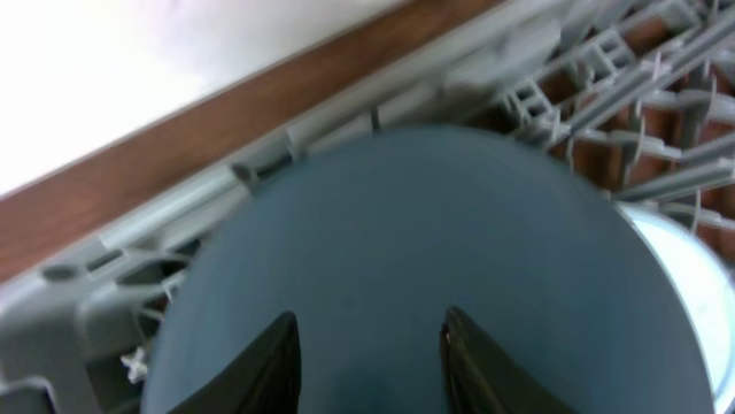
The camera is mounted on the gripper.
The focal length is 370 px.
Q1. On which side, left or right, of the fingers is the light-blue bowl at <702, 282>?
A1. That's right.

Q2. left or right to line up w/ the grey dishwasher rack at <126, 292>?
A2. Confirmed: left.

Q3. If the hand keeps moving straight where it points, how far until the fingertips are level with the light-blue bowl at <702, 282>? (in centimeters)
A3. I'd say 5.1 cm.

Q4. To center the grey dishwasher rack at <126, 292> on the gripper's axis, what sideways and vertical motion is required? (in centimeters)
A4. Shift 14.0 cm left and 6.5 cm down.

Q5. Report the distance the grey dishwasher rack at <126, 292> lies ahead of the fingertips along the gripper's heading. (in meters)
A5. 0.103 m ahead.

